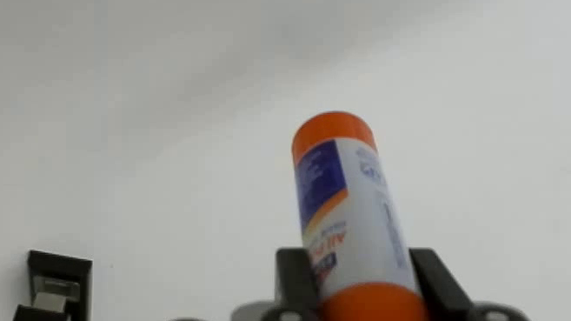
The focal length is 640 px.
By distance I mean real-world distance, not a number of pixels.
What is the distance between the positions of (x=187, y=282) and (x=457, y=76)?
0.20 m

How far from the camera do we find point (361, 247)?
0.507 ft

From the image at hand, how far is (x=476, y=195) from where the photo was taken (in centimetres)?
32.3

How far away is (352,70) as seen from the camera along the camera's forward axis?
273 mm

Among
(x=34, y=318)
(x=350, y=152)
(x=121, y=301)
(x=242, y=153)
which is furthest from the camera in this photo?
(x=121, y=301)

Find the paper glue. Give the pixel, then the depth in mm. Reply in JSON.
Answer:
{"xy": [359, 232], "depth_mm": 159}

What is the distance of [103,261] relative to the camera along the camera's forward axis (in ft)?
1.20

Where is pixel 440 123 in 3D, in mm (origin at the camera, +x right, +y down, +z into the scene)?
(68, -16, 292)

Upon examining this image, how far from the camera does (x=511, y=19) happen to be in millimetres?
258

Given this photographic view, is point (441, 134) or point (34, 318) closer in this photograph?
point (441, 134)

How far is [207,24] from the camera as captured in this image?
259 mm

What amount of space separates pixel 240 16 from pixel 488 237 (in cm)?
18.1

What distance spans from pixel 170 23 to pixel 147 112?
0.05 m

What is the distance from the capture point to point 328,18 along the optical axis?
257 millimetres

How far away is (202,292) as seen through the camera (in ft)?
1.26

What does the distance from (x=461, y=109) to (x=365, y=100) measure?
0.04 metres

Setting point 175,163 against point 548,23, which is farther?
point 175,163

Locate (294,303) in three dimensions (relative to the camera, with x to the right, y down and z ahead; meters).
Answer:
(0.002, 0.030, 0.134)
